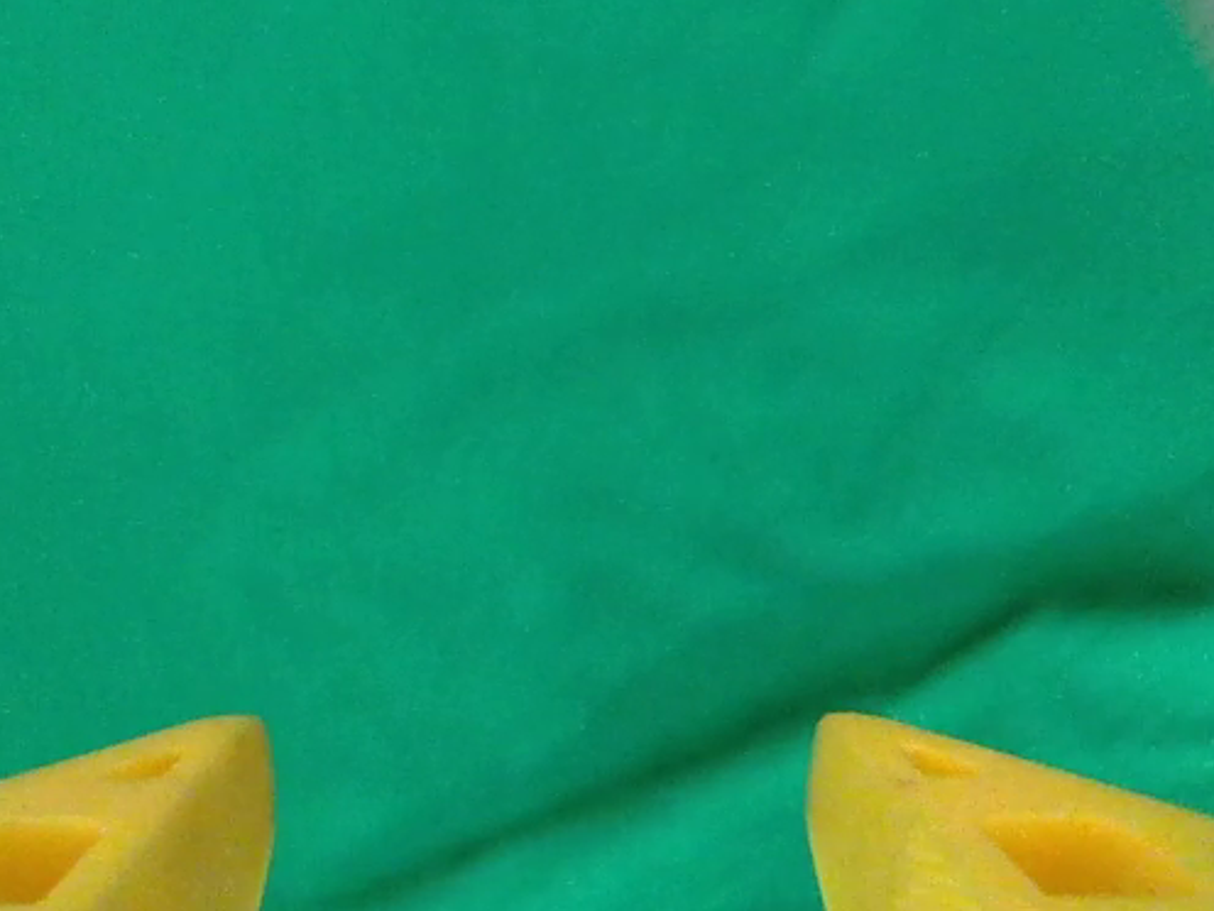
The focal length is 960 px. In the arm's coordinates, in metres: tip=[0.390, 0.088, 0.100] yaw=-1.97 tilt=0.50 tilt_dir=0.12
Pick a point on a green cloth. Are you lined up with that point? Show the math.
Green cloth: pixel (554, 309)
Where the gripper would land: (658, 584)
Error right in the picture ≈ -0.019 m
Error up in the picture ≈ 0.050 m
Picture right, in the arm's axes = (cos(yaw), sin(yaw)) = (cos(-1.97), sin(-1.97)) = (-0.389, -0.921)
Picture up, in the arm's axes = (-sin(yaw), cos(yaw)) = (0.921, -0.389)
Move = error right × picture right + error up × picture up = -0.019 × (-0.389, -0.921) + 0.050 × (0.921, -0.389) = (0.053, -0.002) m
Goal = tip + move = (0.390, 0.088) + (0.053, -0.002) = (0.443, 0.086) m
Length of the move = √(0.053² + (-0.002)²) = 0.053 m
Lined up (within 0.02 m)? 0.053 ≥ 0.02, so no
